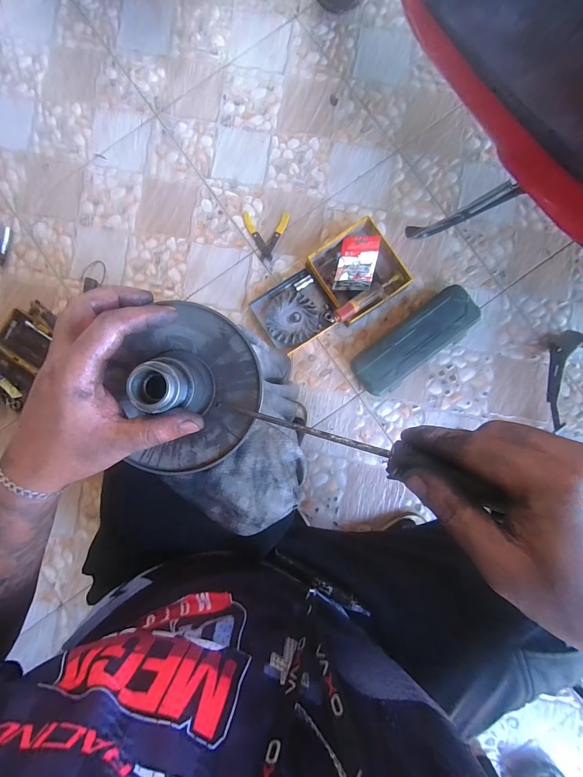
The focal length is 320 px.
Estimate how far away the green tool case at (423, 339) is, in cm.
70.3
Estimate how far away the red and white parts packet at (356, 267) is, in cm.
69.5
